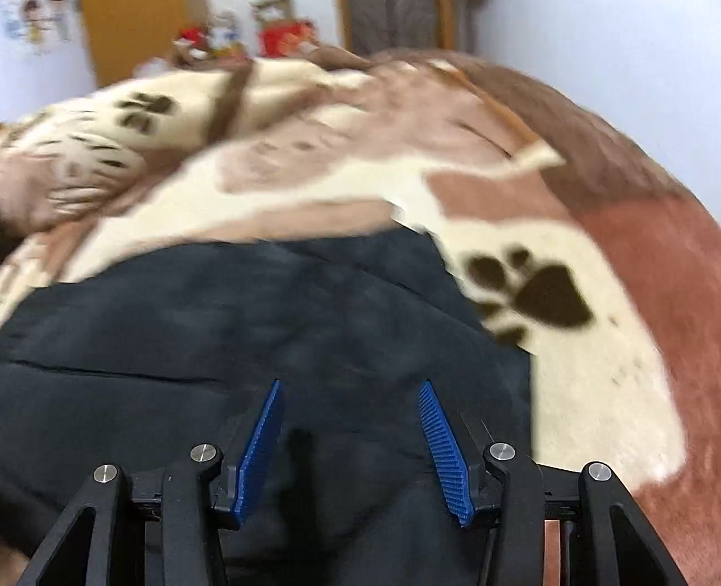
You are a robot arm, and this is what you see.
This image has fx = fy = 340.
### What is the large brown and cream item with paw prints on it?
It is a soft, fuzzy blanket.

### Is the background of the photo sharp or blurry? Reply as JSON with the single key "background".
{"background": "blurry"}

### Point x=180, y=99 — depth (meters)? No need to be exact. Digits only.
0.54

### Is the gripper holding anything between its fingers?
No, there is nothing held between the gripper's fingers.

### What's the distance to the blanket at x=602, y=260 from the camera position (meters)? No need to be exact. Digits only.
0.26

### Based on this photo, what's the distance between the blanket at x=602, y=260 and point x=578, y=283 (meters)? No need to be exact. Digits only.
0.04

